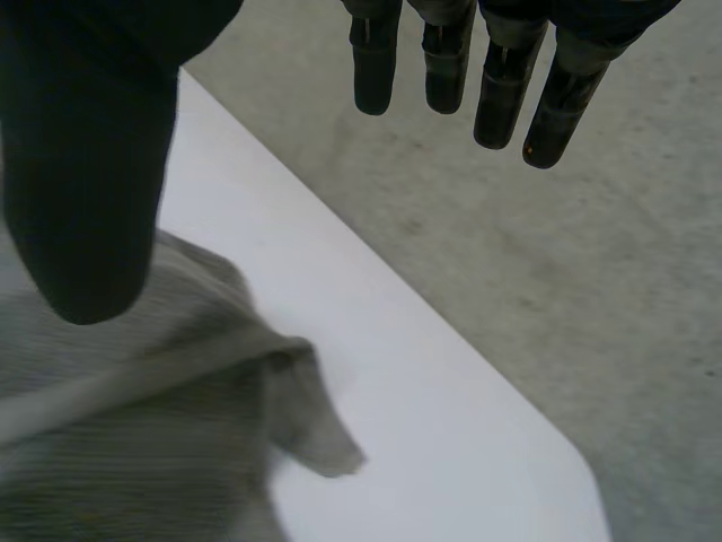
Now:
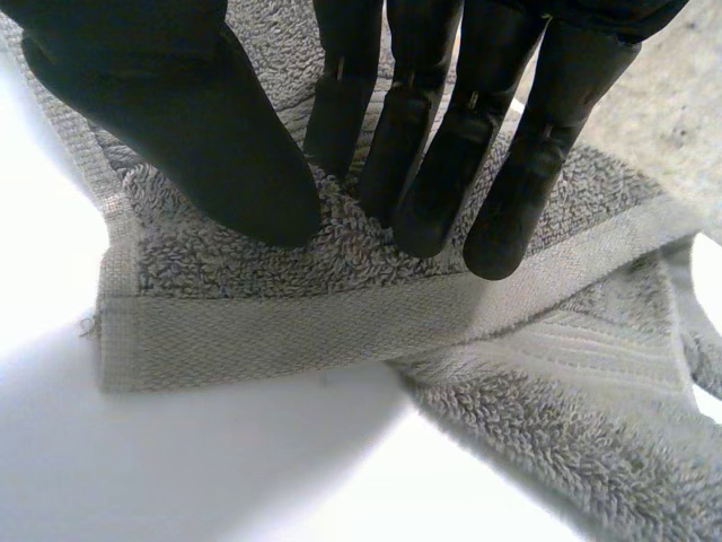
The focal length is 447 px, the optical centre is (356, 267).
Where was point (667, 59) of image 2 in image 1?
[404, 166]
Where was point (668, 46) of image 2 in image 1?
[404, 157]
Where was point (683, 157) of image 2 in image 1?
[415, 243]
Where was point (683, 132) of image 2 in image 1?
[416, 225]
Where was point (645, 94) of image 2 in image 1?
[390, 190]
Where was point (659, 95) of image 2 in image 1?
[399, 192]
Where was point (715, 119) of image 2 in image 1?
[434, 217]
